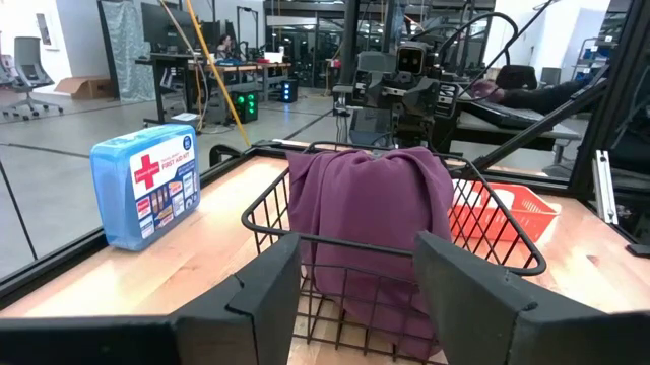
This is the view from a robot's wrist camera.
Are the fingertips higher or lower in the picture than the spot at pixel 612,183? Lower
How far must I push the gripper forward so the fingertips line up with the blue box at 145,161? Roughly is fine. About 28 cm
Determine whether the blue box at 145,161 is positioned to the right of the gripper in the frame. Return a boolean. False
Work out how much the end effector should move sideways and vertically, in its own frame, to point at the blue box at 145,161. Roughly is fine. 23 cm to the left / 5 cm down
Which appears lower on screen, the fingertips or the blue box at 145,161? The fingertips
